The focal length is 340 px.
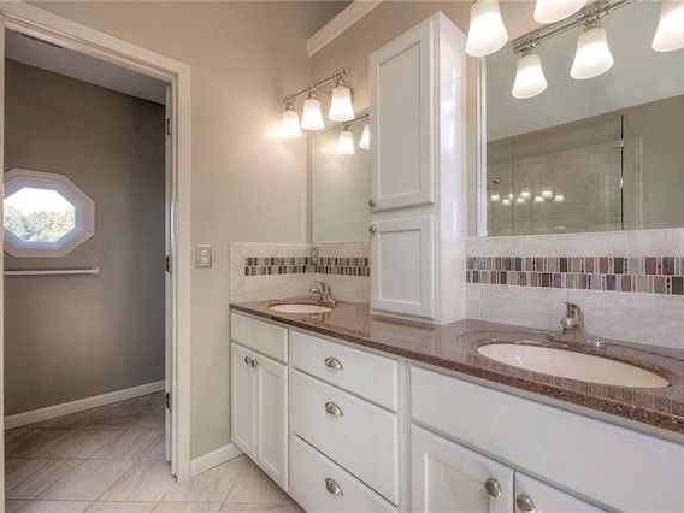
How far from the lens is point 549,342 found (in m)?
1.00

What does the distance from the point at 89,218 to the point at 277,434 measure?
2141 millimetres

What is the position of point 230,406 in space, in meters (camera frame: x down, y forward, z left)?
(0.81, 1.86, 0.60)

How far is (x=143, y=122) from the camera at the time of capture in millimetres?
2788

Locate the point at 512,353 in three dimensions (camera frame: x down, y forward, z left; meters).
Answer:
(0.30, 1.04, -0.53)

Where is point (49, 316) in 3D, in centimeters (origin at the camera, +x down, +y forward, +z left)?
(41, 240, 198)

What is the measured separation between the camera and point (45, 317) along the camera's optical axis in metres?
2.39

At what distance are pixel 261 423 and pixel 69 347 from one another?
1778 millimetres

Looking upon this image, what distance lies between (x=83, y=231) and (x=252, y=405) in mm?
1874

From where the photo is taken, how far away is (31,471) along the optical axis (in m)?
1.79

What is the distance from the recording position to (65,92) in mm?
2473

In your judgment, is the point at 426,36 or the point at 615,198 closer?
the point at 615,198

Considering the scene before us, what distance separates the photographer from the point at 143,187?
9.12 feet

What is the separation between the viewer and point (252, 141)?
1.97 m

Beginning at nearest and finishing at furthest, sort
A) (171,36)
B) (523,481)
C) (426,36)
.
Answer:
1. (523,481)
2. (426,36)
3. (171,36)

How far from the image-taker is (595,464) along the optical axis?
0.61 m

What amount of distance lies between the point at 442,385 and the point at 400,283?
22.8 inches

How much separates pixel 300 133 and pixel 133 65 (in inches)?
33.1

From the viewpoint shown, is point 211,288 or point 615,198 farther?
point 211,288

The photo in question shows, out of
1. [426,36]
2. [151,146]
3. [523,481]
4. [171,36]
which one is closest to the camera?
[523,481]

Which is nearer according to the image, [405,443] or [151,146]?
[405,443]

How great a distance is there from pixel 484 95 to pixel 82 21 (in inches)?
66.2

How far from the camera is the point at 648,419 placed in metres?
0.54
